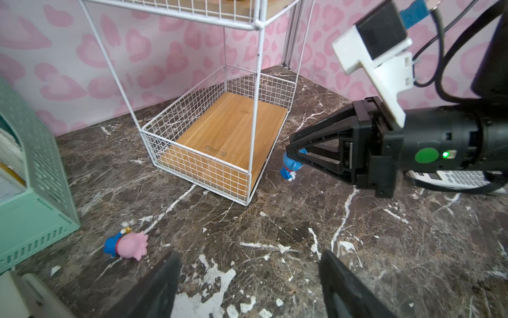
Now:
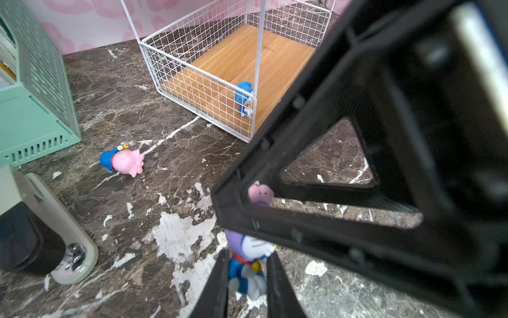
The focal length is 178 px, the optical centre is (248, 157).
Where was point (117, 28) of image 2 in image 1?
[108, 105]
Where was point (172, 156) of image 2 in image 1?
[174, 230]
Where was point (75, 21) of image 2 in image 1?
[70, 105]
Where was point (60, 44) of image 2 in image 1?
[52, 126]
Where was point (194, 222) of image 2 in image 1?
[202, 300]
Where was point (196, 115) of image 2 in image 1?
[192, 184]
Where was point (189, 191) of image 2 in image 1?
[194, 266]
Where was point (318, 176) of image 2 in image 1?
[309, 229]
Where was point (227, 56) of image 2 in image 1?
[214, 123]
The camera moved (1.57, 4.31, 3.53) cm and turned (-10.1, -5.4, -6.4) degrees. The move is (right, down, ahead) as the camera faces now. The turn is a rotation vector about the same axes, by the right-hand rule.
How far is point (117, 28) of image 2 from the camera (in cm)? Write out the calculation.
In image 1: (108, 105)
Lens distortion: small, but non-square pixels can throw off triangulation
Estimated depth ≈ 41.3 cm
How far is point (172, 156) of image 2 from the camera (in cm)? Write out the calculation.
In image 1: (174, 230)
Lens distortion: small, but non-square pixels can throw off triangulation
Estimated depth ≈ 25.6 cm
